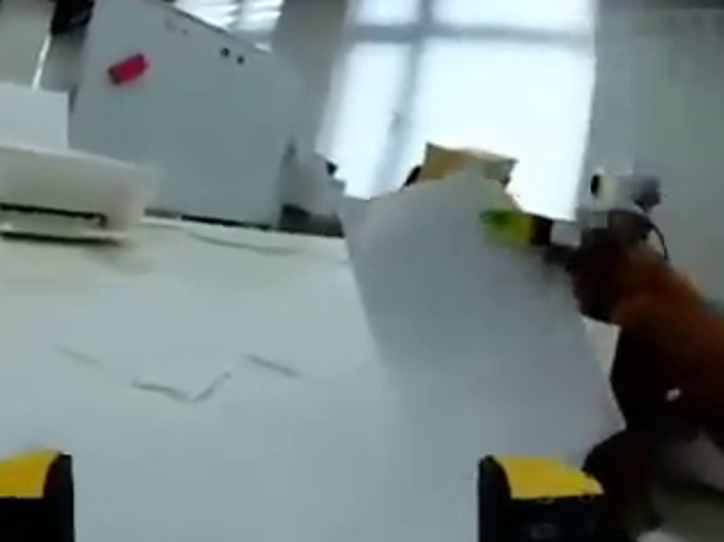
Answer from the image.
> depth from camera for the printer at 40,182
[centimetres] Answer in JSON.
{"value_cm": 70.4}
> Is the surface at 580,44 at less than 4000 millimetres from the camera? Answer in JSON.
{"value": true}
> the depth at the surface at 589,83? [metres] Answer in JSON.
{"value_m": 2.269}
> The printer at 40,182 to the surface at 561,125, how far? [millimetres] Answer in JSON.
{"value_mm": 2420}
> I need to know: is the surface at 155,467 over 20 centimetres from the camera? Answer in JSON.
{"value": true}
